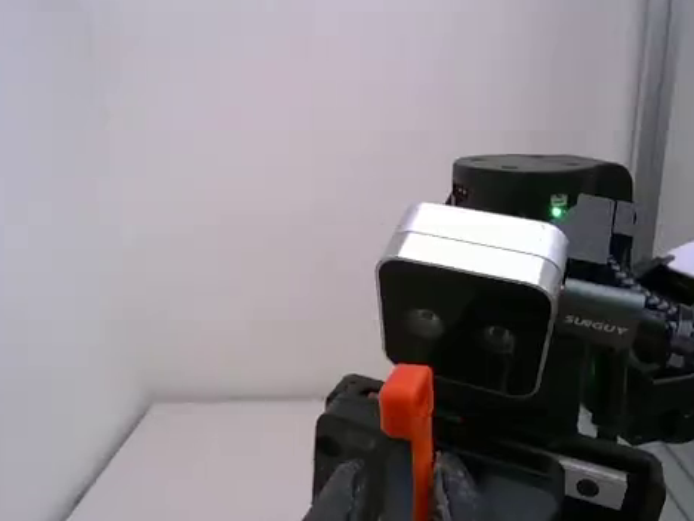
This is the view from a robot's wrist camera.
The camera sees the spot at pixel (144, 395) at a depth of 997 millimetres.
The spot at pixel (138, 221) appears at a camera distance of 911 millimetres.
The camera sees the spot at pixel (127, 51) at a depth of 841 millimetres.
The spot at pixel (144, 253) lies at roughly 927 millimetres from the camera.
